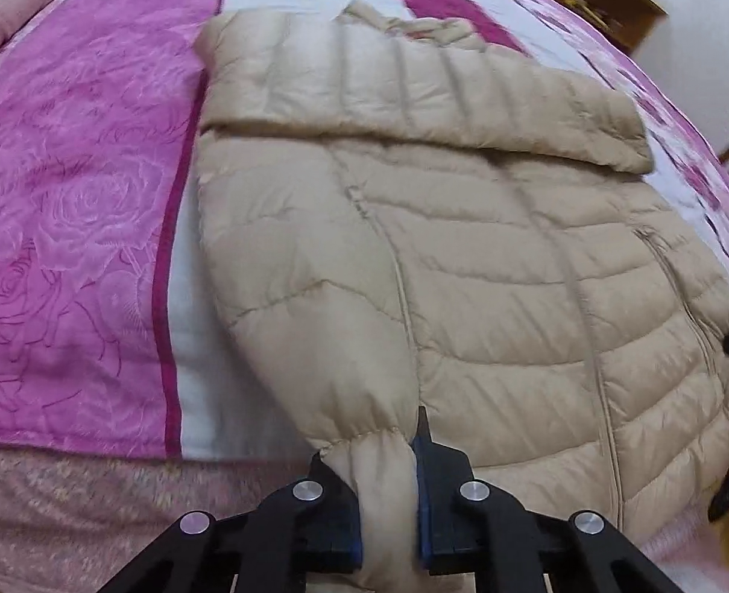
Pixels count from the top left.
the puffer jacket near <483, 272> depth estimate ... 19.6 centimetres
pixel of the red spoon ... no red spoon visible
